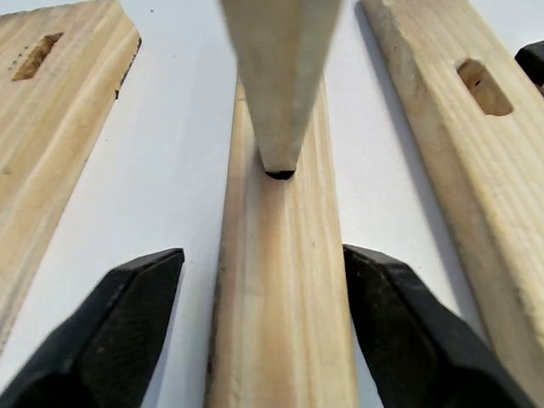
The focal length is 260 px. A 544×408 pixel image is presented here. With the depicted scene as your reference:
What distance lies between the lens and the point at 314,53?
0.122 feet

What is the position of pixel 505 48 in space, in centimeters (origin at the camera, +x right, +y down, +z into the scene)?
(11.6, -8.7, 12.3)

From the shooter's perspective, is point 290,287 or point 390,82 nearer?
point 290,287

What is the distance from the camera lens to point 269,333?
0.242 ft

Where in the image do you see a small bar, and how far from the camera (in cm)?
(281, 76), 4.2 cm

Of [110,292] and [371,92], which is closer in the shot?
[110,292]

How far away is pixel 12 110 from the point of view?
0.377 feet

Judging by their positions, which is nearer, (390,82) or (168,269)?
(168,269)

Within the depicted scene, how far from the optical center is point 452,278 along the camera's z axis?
0.099 m

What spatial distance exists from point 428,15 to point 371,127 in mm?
70

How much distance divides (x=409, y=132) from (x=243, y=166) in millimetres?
91

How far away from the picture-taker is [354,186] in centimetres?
11.7

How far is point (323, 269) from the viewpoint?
80 millimetres

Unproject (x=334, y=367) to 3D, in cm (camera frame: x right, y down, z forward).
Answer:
(1.8, 3.8, 7.0)

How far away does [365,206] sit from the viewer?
0.112m

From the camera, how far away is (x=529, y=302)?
7.5cm

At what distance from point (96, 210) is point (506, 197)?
170 mm
